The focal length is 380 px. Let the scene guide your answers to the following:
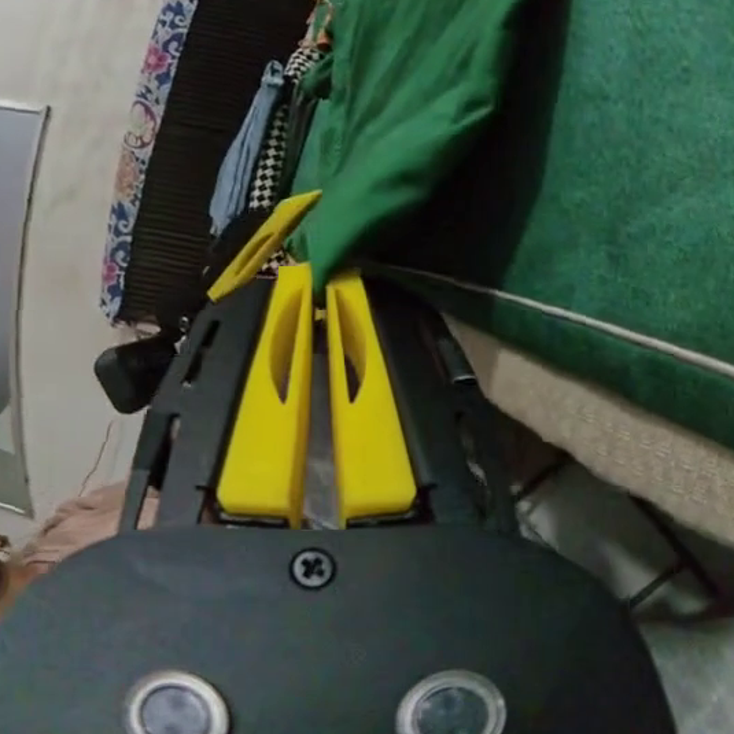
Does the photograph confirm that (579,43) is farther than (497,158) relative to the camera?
No

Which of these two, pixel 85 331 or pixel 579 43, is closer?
pixel 579 43

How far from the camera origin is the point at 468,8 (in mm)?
171

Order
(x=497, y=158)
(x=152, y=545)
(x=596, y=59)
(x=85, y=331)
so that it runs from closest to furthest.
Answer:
1. (x=152, y=545)
2. (x=596, y=59)
3. (x=497, y=158)
4. (x=85, y=331)

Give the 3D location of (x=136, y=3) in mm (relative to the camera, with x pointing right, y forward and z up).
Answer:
(-871, 827, 1337)

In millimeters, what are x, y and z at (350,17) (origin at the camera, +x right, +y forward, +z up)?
(-9, 354, 441)

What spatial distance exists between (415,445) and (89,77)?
5.569 feet

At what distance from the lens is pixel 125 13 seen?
2.727 ft

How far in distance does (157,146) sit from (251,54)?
47.3cm

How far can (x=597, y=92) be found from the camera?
122 mm

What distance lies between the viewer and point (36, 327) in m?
1.211

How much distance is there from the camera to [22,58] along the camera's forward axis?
29.52 inches

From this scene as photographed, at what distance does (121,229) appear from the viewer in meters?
1.094

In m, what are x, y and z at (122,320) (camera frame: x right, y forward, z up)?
(-0.893, 1.223, 0.133)

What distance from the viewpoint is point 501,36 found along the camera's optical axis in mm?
147

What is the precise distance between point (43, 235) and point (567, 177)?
1.689 metres

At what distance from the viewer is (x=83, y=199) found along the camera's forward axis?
3.580 feet

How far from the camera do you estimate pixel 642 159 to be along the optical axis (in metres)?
0.110

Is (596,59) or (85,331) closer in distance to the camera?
(596,59)

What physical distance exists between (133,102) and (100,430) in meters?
1.400

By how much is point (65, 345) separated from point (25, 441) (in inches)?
23.14

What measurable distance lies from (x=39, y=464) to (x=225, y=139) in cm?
174.0

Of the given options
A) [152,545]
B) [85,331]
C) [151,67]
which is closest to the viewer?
[152,545]
